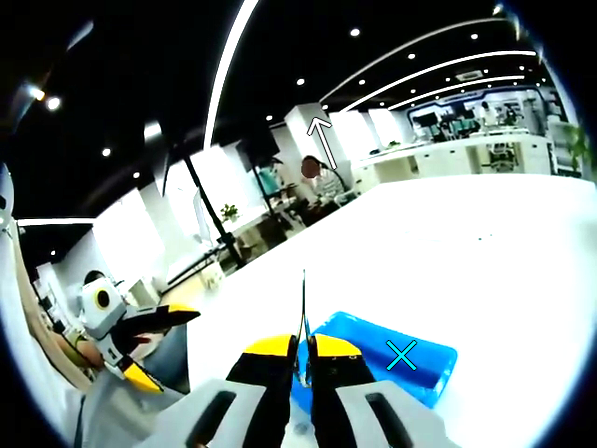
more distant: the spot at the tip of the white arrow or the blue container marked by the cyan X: the spot at the tip of the white arrow
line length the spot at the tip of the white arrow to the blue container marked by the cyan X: 4.24 metres
